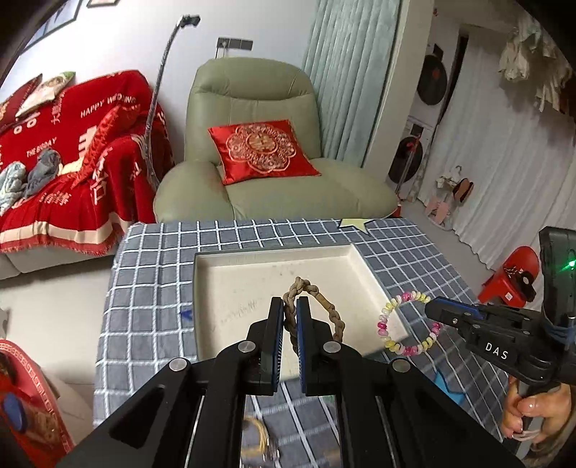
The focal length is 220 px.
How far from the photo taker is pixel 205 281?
0.33 m

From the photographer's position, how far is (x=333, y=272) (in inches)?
15.60

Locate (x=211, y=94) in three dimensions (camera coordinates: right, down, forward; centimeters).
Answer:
(-41.1, -78.9, 90.3)

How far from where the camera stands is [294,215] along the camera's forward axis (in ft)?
2.36

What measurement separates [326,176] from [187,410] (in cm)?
98.7

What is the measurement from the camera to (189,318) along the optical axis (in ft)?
0.91

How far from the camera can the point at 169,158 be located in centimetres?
126.2

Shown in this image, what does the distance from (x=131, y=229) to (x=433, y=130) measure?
247.2 centimetres

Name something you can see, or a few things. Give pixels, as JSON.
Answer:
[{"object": "braided bracelet", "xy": [325, 309]}]

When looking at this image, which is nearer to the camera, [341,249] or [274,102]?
[341,249]

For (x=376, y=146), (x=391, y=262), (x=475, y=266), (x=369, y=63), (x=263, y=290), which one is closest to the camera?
(x=263, y=290)

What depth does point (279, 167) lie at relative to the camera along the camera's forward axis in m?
0.87

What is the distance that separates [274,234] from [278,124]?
2.627ft

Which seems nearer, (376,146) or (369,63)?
(369,63)

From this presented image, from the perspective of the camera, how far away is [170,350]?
236mm

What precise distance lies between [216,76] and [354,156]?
90.4 centimetres

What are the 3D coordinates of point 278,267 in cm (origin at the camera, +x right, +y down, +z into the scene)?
(-2.0, 3.6, 38.1)

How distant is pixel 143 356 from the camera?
216 mm
